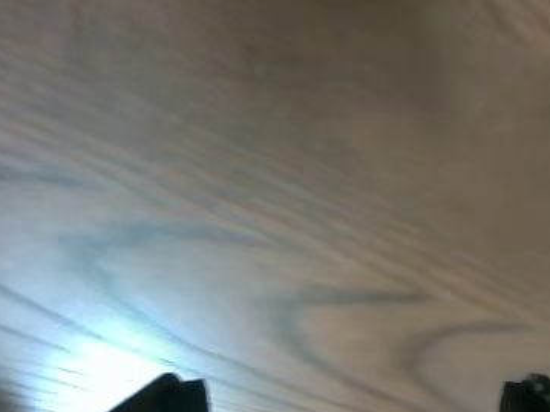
**Question:** For this image, determine the depth of the spot at pixel <206, 245>.
**Answer:** 11.3 inches

**Question:** Report the depth value at the spot at pixel <74, 114>.
**Answer:** 10.5 inches

**Question:** i need the depth for the spot at pixel <425, 349>
**Answer:** 12.7 inches

**Question:** Quick one: depth of the spot at pixel <342, 221>?
**Answer:** 11.8 inches

**Question:** Quick one: depth of the spot at pixel <264, 276>?
**Answer:** 11.6 inches

**Question:** please estimate depth for the spot at pixel <461, 175>
**Answer:** 12.3 inches

